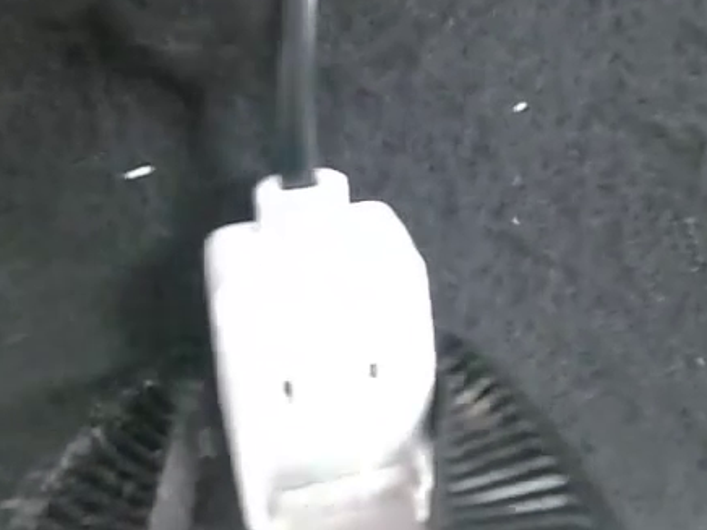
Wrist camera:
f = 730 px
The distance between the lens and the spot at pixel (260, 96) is 10 cm.
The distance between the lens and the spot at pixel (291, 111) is 10 cm.
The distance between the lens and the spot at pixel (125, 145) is 10 cm.
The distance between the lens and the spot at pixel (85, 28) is 9 cm.
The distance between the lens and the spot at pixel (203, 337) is 11 cm.
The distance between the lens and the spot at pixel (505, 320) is 13 cm.
